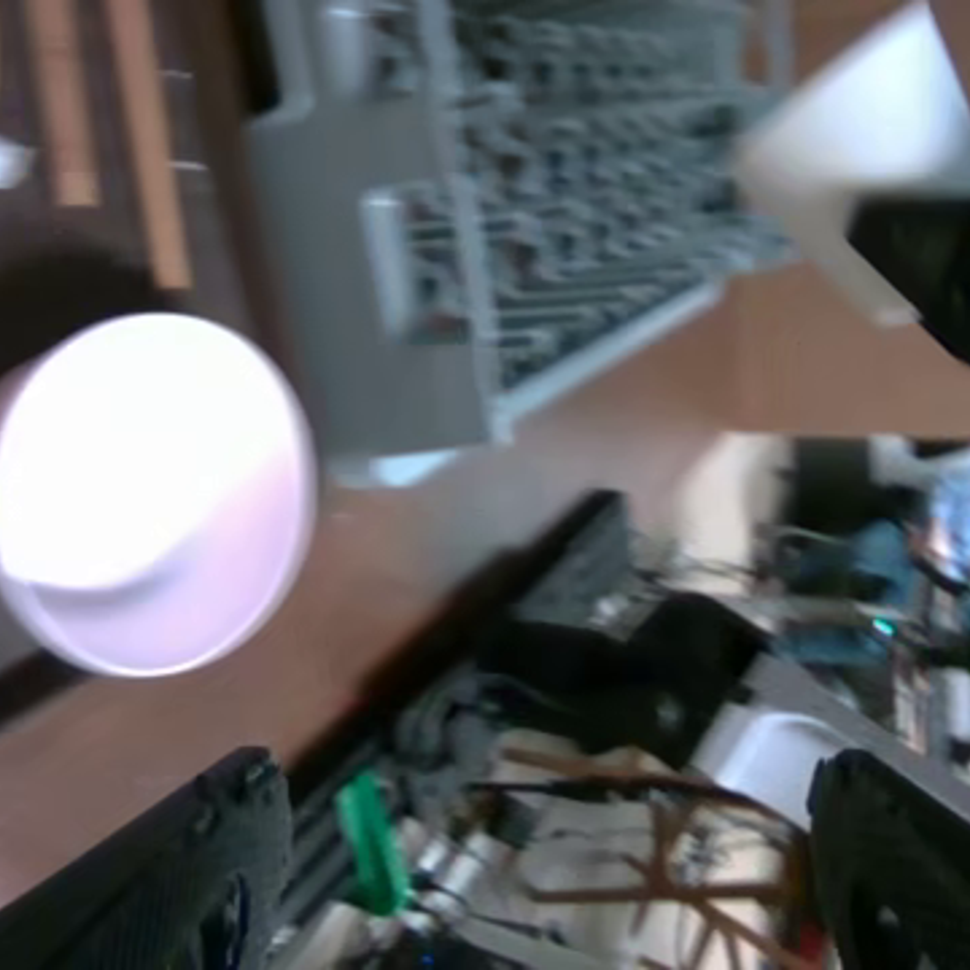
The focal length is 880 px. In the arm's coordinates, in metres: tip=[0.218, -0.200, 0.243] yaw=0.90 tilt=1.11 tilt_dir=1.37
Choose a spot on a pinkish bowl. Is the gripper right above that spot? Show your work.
Pinkish bowl: pixel (141, 486)
Where the gripper would land: left of the image
Gap right in the image ≈ 0.129 m
Gap up in the image ≈ 0.024 m
Image right, in the arm's axes = (cos(yaw), sin(yaw)) = (cos(0.90), sin(0.90)) = (0.622, 0.783)
Image up, in the arm's axes = (-sin(yaw), cos(yaw)) = (-0.783, 0.622)
Move = gap right * image right + gap up * image up = 0.129 * (0.622, 0.783) + 0.024 * (-0.783, 0.622) = (0.061, 0.116) m
Target = tip + move = (0.218, -0.200) + (0.061, 0.116) = (0.279, -0.084) m
Distance to move = sqrt(0.061^2 + 0.116^2) = 0.131 m
Lined up (within 0.02 m)? 0.131 >= 0.02, so no
